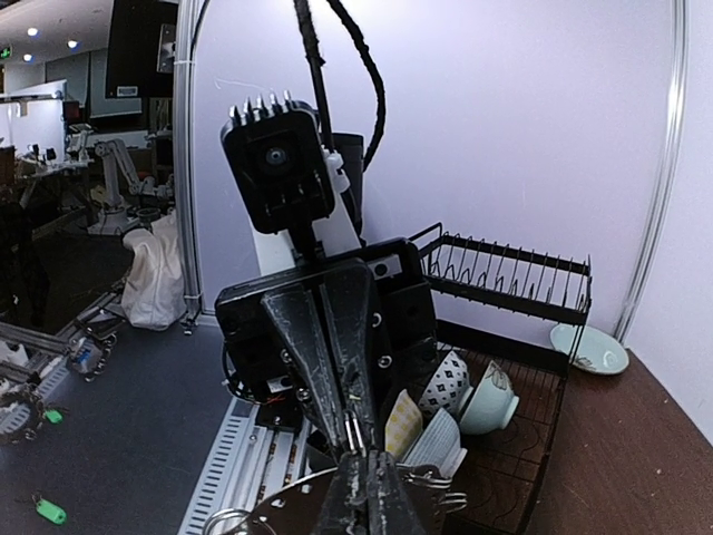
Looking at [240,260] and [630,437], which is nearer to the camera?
[630,437]

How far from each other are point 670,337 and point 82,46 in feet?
19.604

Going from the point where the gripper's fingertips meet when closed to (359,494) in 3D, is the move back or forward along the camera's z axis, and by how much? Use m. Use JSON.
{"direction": "back", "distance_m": 0.019}

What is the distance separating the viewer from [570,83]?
0.604m

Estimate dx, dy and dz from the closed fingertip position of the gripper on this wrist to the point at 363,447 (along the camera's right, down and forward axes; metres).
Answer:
(-0.001, -0.004, 0.004)

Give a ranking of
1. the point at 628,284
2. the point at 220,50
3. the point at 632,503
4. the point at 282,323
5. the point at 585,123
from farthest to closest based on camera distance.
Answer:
the point at 628,284 → the point at 585,123 → the point at 220,50 → the point at 632,503 → the point at 282,323

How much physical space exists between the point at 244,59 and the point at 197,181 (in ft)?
0.819

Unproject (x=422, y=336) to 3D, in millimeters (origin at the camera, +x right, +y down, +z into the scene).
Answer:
(30, 35, 182)

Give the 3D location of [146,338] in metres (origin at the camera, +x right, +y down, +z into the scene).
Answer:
(-0.432, 0.148, 0.668)

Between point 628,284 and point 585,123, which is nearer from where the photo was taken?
point 585,123

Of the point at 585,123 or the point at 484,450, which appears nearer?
the point at 484,450

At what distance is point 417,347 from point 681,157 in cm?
84.6

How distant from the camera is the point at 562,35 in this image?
0.566m

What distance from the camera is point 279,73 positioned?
0.602 meters

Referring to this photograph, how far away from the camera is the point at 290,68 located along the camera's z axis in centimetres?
59.9

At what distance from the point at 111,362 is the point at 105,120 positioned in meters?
5.288

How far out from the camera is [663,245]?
0.665 m

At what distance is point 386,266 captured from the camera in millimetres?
178

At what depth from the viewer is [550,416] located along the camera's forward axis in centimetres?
52.9

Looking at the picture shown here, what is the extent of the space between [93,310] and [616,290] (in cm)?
124.8

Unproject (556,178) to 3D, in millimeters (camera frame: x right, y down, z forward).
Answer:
(394, -173, 680)

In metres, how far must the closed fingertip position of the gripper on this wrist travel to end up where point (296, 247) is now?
0.104

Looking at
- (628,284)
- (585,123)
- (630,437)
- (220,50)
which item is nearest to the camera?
(630,437)

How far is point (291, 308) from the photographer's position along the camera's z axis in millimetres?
144

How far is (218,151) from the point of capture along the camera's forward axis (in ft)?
2.156

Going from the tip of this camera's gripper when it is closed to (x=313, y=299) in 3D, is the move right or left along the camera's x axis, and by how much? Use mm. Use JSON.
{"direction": "left", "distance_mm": 21}

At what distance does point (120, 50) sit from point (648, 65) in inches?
43.16
